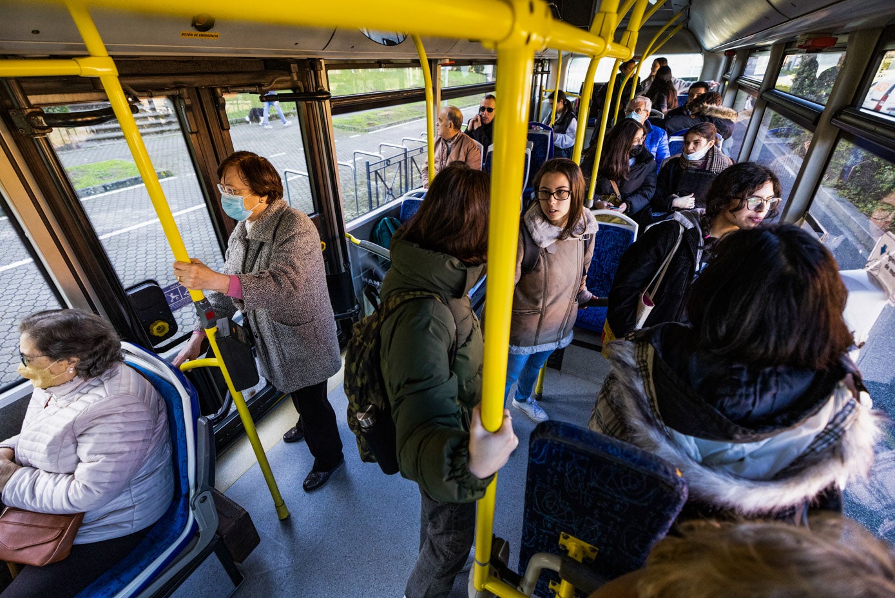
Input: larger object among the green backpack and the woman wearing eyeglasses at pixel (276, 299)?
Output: woman wearing eyeglasses
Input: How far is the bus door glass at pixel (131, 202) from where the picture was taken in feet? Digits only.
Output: 6.9
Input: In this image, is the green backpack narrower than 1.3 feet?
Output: yes
